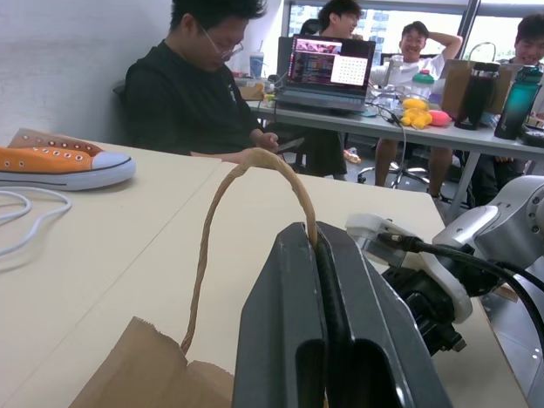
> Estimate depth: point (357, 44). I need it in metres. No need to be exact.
Approx. 1.20 metres
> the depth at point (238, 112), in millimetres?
Approx. 1084 millimetres
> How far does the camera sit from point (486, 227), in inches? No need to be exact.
Approx. 11 inches
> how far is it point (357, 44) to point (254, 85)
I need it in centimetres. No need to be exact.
Approx. 40 centimetres
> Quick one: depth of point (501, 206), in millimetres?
Approx. 299 millimetres
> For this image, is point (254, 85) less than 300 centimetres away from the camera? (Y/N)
Y
